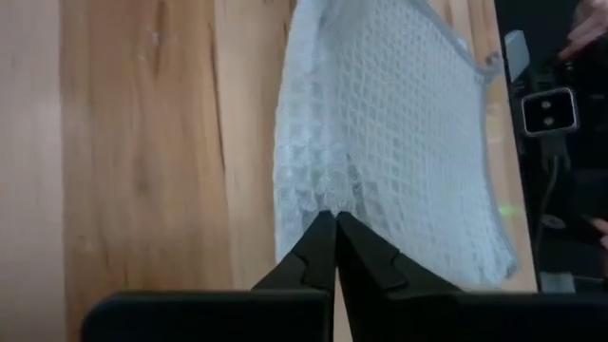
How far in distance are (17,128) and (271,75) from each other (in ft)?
0.24

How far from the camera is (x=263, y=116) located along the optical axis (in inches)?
4.30

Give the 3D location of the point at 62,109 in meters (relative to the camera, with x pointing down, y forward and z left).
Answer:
(-0.015, 0.070, 0.056)

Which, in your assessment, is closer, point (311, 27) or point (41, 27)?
point (41, 27)

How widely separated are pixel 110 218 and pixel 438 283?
7.5 centimetres

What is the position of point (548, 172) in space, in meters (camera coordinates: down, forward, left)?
(-0.002, 0.335, -0.266)

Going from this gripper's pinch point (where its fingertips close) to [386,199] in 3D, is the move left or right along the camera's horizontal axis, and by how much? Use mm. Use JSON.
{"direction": "right", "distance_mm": 29}

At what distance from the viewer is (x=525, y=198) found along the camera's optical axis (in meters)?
0.34

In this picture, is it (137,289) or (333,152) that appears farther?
(333,152)

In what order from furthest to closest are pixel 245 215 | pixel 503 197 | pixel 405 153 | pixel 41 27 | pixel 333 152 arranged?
1. pixel 503 197
2. pixel 405 153
3. pixel 333 152
4. pixel 245 215
5. pixel 41 27

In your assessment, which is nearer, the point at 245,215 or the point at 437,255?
the point at 245,215

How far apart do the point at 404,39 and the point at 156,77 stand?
0.493 ft

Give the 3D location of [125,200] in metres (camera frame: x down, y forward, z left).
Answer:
(0.007, 0.077, 0.045)

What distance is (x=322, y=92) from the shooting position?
0.425 ft

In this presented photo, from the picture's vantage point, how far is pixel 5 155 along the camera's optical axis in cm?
6.3

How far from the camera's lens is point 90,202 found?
0.07 m

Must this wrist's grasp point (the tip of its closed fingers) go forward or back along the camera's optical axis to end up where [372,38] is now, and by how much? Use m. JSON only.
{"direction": "forward", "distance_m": 0.053}

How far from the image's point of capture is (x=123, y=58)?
8.0cm

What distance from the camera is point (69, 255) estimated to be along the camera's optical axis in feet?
0.22

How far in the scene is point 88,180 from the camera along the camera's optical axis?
0.07 m

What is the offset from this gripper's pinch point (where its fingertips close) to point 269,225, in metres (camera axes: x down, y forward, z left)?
(-0.001, -0.003, 0.023)

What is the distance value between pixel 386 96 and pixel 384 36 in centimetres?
3.5

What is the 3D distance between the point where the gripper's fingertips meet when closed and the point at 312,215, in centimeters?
1.0

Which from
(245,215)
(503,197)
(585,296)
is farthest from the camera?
(503,197)

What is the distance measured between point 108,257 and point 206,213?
27 mm

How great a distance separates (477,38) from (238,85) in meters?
0.28

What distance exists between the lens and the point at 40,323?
0.208 feet
